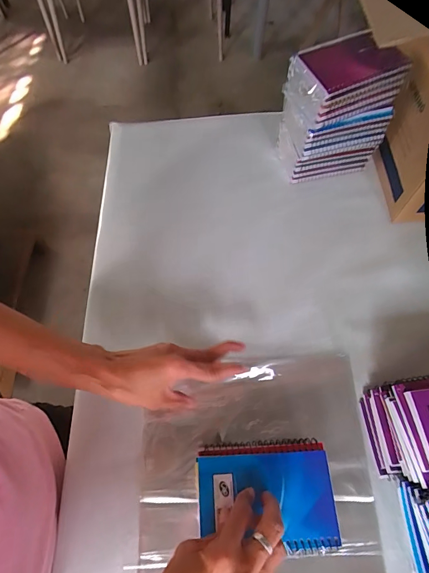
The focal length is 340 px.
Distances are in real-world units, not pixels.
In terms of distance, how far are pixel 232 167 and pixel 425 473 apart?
53.3 cm

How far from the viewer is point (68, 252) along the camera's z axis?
145.0 cm

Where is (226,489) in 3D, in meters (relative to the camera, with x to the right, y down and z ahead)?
(0.012, 0.199, 0.333)

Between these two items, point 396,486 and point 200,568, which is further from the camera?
point 396,486

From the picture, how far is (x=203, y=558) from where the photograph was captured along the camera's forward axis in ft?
0.831

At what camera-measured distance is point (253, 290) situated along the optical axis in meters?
0.506

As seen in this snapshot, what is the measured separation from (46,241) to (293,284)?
1307mm

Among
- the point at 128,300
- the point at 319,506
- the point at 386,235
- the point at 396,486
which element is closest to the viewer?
the point at 319,506

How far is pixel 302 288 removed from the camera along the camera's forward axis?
512mm

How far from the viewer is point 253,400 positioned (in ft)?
1.417

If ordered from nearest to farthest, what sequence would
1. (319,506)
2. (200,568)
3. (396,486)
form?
(200,568)
(319,506)
(396,486)

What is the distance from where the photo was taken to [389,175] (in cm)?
56.0

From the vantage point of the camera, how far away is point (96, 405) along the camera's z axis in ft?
1.354

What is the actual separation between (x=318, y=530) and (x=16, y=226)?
1.601m

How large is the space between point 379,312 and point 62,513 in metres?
0.475

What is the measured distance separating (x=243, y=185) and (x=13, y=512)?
21.52 inches

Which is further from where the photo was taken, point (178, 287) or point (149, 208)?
point (149, 208)

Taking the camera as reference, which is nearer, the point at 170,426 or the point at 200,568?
the point at 200,568

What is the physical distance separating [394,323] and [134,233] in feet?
1.362

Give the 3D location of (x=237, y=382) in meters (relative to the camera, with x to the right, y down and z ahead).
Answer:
(0.030, 0.123, 0.437)

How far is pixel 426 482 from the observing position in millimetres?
325

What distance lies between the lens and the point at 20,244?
146.0cm

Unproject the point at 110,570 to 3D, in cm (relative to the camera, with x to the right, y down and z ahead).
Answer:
(-10.7, 29.1, 34.8)
